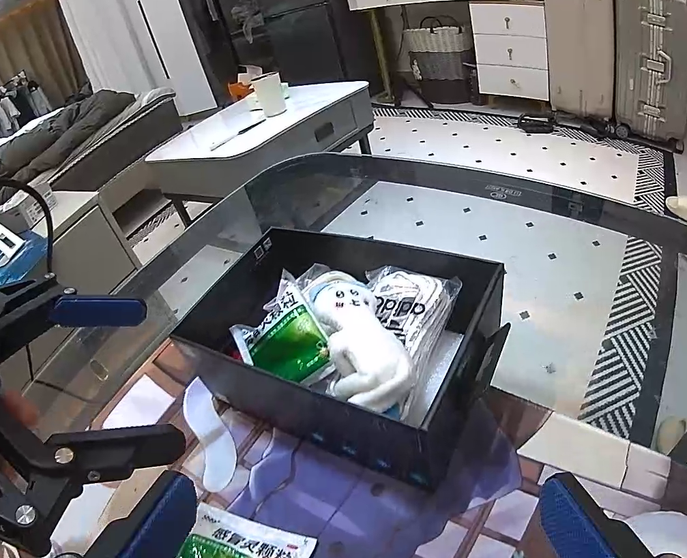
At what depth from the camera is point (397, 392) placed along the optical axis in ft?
0.620

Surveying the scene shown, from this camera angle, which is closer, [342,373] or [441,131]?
[342,373]

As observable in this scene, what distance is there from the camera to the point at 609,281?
0.807m

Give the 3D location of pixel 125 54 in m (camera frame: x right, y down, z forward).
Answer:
(-1.868, -2.036, 2.894)

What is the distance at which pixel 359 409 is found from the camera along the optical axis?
0.578 ft

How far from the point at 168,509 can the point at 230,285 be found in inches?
8.37

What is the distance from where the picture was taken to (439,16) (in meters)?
1.870

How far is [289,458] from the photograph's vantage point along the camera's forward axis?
0.242 m

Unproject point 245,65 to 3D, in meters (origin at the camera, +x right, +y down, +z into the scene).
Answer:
(-0.672, -1.499, 2.566)

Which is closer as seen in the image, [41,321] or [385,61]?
[41,321]

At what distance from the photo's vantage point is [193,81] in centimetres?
290.9

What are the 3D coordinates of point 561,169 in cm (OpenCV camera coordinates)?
(74.7, -41.8, 129.9)

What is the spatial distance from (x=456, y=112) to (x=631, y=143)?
2.729ft

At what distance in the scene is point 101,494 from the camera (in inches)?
9.73

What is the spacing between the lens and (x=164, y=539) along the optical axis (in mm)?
78

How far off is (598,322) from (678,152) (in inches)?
49.86

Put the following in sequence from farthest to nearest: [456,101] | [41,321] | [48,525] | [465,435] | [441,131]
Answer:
[456,101] → [441,131] → [465,435] → [41,321] → [48,525]

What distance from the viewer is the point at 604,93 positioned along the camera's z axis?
1.415m

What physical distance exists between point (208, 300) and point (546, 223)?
0.921 metres

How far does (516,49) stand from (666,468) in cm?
188.7

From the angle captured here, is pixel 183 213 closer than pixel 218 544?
No

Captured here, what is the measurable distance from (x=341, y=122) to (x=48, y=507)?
4.113 ft

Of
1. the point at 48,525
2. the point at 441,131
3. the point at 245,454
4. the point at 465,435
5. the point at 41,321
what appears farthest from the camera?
the point at 441,131
